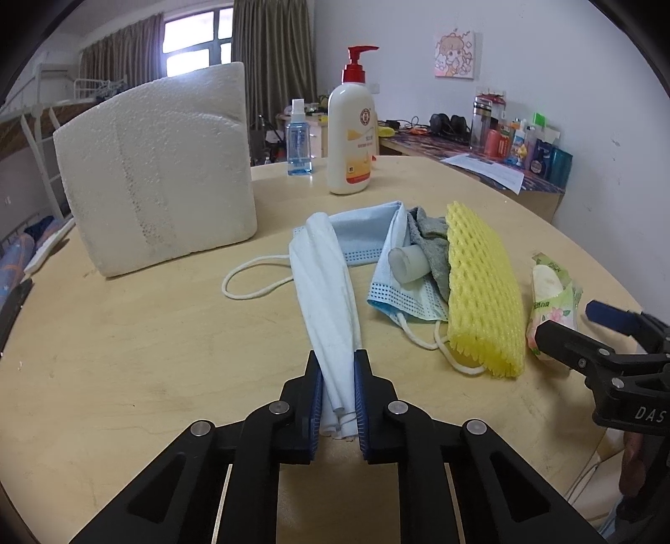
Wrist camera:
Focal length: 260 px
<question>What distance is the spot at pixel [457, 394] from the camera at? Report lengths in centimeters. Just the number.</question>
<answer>11.7</answer>
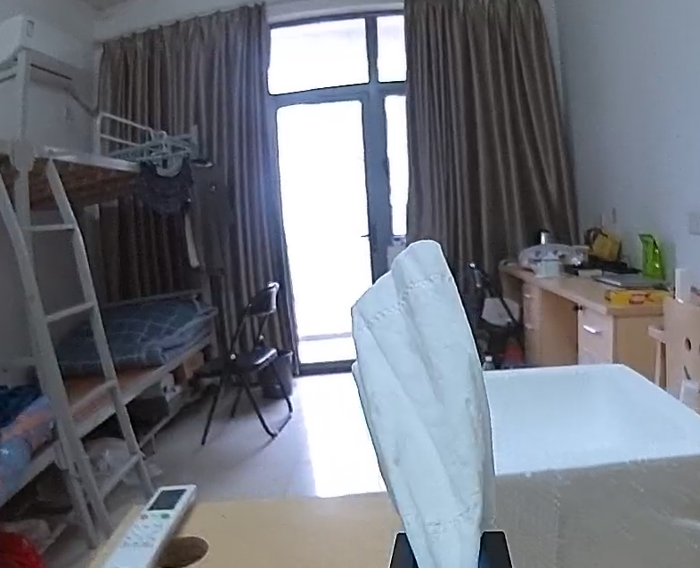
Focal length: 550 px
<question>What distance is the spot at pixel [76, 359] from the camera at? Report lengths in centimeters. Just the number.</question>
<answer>282.2</answer>
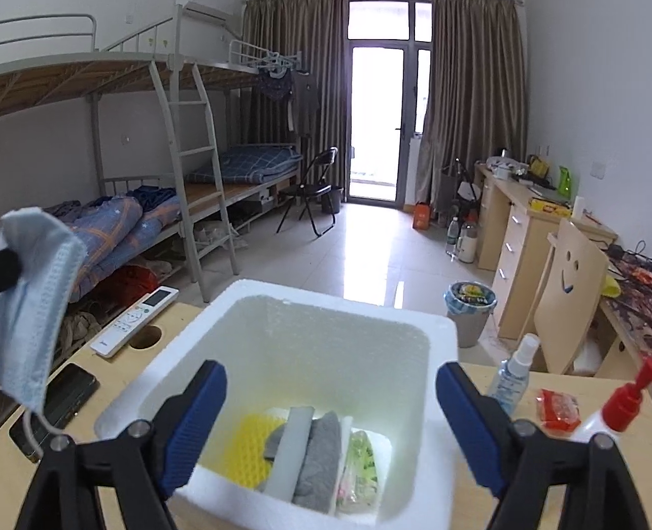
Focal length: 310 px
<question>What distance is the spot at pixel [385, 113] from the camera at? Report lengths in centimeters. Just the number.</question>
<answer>323.9</answer>
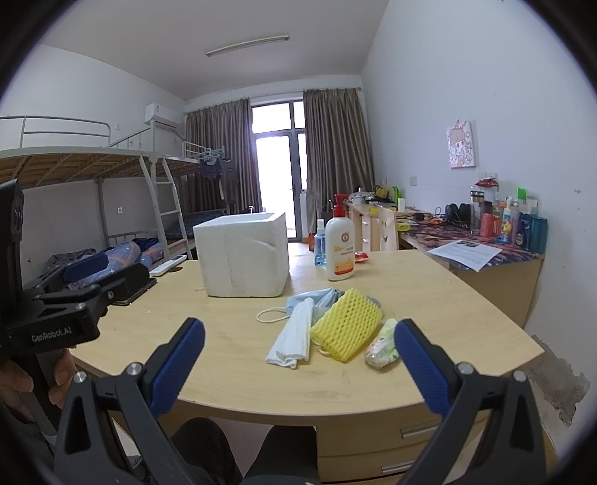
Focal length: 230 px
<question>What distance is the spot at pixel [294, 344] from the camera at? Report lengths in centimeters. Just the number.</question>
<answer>28.9</answer>
